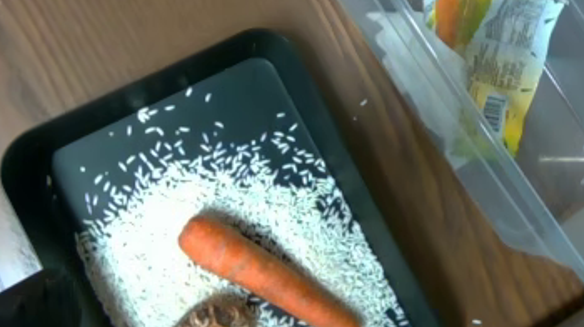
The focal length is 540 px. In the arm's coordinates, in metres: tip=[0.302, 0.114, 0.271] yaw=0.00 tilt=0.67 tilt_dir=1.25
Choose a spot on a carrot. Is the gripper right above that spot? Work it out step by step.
Carrot: at (216, 246)
Going straight down, the gripper lands at: (231, 221)
Gap right in the image ≈ -0.010 m
Gap up in the image ≈ -0.013 m
Image right, in the arm's axes = (cos(yaw), sin(yaw)) = (cos(0.00), sin(0.00)) = (1.000, 0.000)
Image up, in the arm's axes = (-sin(yaw), cos(yaw)) = (0.000, 1.000)
Move = gap right × image right + gap up × image up = -0.010 × (1.000, 0.000) + (-0.013) × (0.000, 1.000) = (-0.010, -0.013) m
New position = tip + move = (0.302, 0.114) + (-0.010, -0.013) = (0.292, 0.101) m
Length of the move = √((-0.010)² + (-0.013)²) = 0.016 m
Lined up (within 0.02 m)? 0.016 < 0.02, so yes
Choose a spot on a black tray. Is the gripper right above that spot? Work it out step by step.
Black tray: at (44, 204)
Going straight down, the gripper lands at: (231, 221)
Gap right in the image ≈ -0.115 m
Gap up in the image ≈ 0.010 m
Image right, in the arm's axes = (cos(yaw), sin(yaw)) = (cos(0.00), sin(0.00)) = (1.000, 0.000)
Image up, in the arm's axes = (-sin(yaw), cos(yaw)) = (0.000, 1.000)
Move = gap right × image right + gap up × image up = -0.115 × (1.000, 0.000) + 0.010 × (0.000, 1.000) = (-0.115, 0.010) m
New position = tip + move = (0.302, 0.114) + (-0.115, 0.010) = (0.187, 0.124) m
Length of the move = √((-0.115)² + 0.010²) = 0.115 m
Lined up (within 0.02 m)? 0.115 ≥ 0.02, so no
